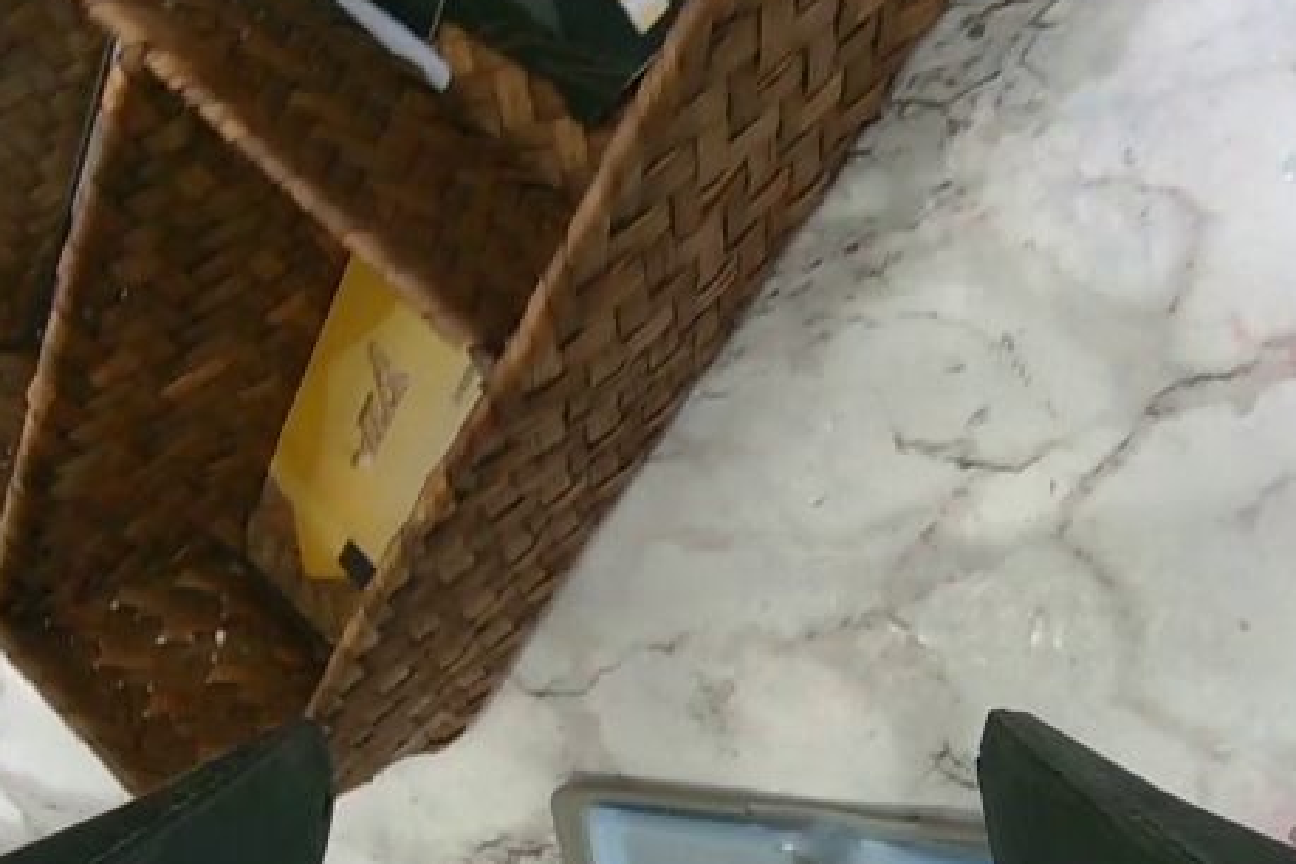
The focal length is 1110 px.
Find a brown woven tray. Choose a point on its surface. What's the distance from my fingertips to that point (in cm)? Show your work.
Where the fingertips would meet: at (651, 743), depth ≈ 14.9 cm
Brown woven tray: at (258, 145), depth ≈ 18.5 cm
Forward = object depth − fingertip depth = 18.5 − 14.9 = 3.6 cm
Right of the fingertips ≈ -6.8 cm
Down from the fingertips ≈ -9.6 cm
Straight-line distance = √(forward² + right² + down²) = √(3.6² + (-6.8)² + (-9.6)²) = 12.3 cm
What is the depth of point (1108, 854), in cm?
10.3
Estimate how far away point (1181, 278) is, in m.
0.199
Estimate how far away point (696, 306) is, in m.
0.210
